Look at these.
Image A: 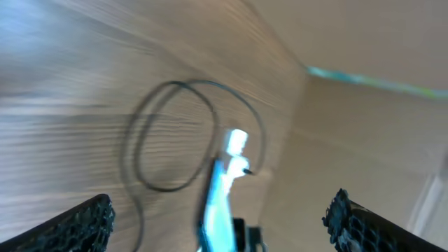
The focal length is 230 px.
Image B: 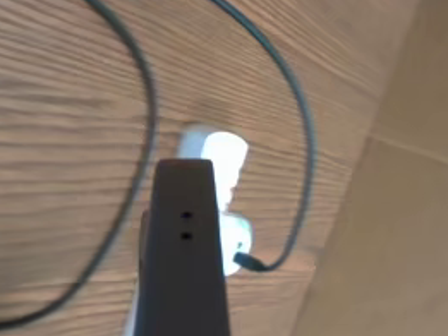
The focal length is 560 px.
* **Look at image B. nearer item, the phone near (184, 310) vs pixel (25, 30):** the phone near (184, 310)
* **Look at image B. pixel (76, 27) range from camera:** 30.0 centimeters
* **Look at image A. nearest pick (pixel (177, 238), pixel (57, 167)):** pixel (57, 167)
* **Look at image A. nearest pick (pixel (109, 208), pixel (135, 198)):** pixel (109, 208)
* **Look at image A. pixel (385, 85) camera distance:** 69.7 centimeters
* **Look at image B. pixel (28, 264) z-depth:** 32.5 centimeters
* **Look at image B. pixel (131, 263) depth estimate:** 41.2 centimeters
